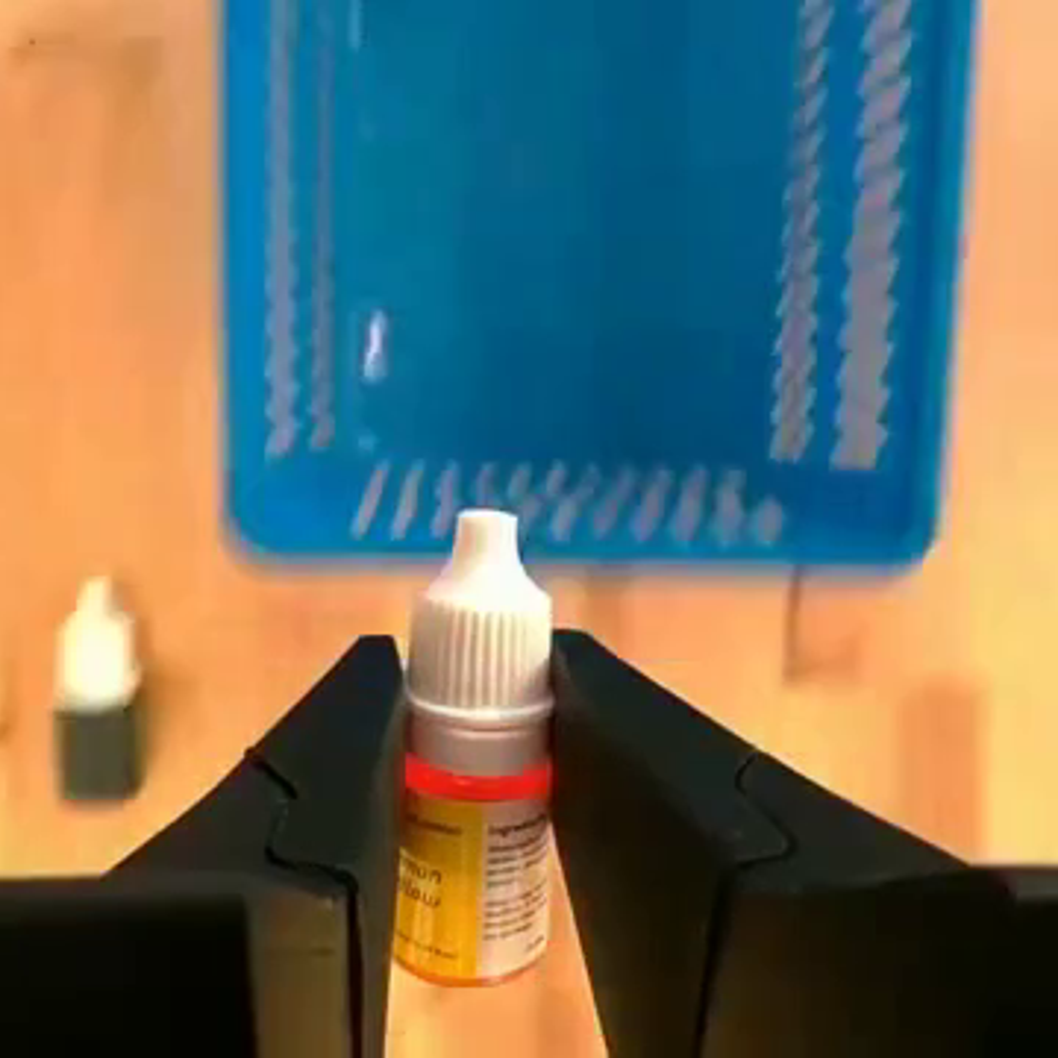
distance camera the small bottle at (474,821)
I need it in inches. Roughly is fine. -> About 4 in
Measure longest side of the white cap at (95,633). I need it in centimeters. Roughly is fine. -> About 3 cm
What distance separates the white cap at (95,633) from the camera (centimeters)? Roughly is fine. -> About 21 cm
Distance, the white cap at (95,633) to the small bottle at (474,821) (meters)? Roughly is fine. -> About 0.13 m
